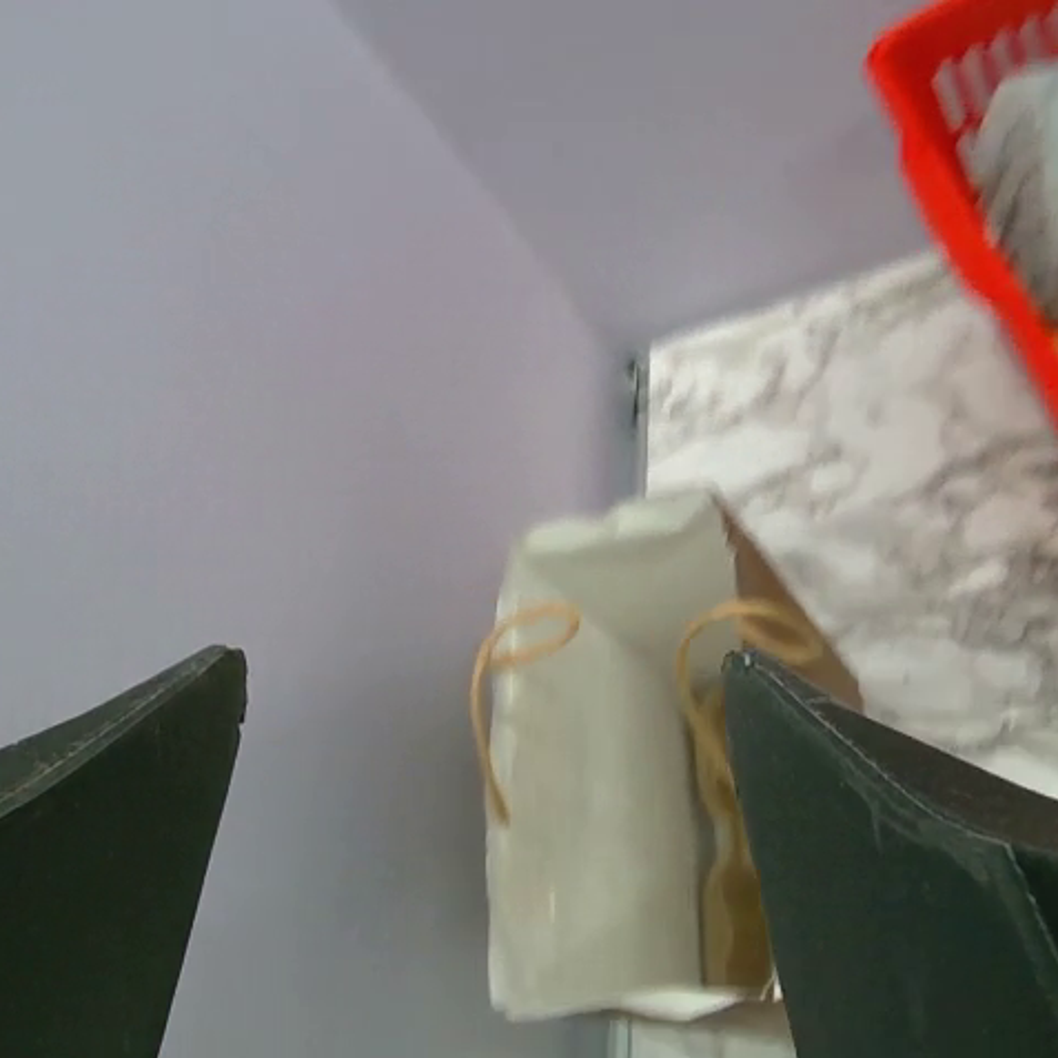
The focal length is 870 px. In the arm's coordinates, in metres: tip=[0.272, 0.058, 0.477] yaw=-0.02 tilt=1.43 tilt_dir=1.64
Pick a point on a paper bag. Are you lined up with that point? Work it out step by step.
Paper bag: pixel (617, 863)
Going straight down, the gripper lands at: (931, 927)
Gap right in the picture ~ -0.107 m
Gap up in the picture ~ 0.017 m
Picture right, in the arm's axes = (cos(yaw), sin(yaw)) = (cos(-0.02), sin(-0.02)) = (1.000, -0.020)
Picture up, in the arm's axes = (-sin(yaw), cos(yaw)) = (0.020, 1.000)
Move = gap right * picture right + gap up * picture up = -0.107 * (1.000, -0.020) + 0.017 * (0.020, 1.000) = (-0.107, 0.019) m
Target = tip + move = (0.272, 0.058) + (-0.107, 0.019) = (0.165, 0.077) m
Distance to move = sqrt((-0.107)**2 + 0.019**2) = 0.109 m
Lined up (within 0.02 m)? 0.109 >= 0.02, so no
